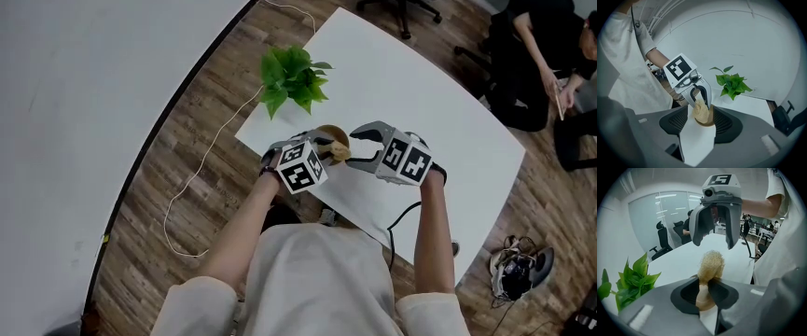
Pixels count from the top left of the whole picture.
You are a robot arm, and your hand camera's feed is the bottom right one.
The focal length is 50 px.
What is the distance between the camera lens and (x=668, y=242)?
5.387ft

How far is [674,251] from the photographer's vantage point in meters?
0.41

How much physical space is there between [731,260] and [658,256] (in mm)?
1307

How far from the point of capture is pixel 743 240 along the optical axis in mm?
438

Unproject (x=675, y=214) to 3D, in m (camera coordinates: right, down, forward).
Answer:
(-0.974, -1.367, 1.405)

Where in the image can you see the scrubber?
[710,263]

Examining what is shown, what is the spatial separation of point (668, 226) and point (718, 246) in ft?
6.18

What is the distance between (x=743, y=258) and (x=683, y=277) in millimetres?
366

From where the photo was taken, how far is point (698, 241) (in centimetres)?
10.0

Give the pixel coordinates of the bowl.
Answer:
(703,299)

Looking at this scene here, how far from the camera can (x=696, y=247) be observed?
1.412 feet

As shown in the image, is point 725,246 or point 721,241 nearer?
point 725,246

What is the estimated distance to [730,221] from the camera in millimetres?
63

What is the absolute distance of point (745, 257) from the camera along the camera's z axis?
0.26 m

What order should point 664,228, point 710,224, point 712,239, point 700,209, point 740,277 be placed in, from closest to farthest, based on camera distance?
point 700,209, point 710,224, point 740,277, point 712,239, point 664,228

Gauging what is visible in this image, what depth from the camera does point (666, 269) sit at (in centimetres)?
25.9

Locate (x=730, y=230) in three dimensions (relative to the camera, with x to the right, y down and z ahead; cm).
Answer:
(4.1, -3.1, 6.3)

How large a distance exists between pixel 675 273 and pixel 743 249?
1.651 ft

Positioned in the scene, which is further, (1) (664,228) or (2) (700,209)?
(1) (664,228)
